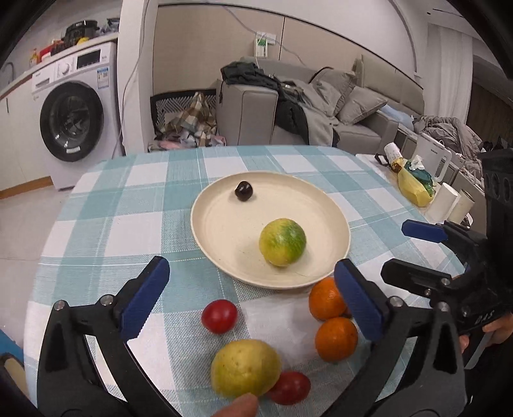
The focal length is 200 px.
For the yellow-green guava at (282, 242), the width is 47 mm.
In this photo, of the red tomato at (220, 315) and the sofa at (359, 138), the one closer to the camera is the red tomato.
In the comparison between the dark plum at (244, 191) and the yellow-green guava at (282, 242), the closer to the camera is the yellow-green guava.
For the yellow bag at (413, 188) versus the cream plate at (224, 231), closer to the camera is the cream plate.
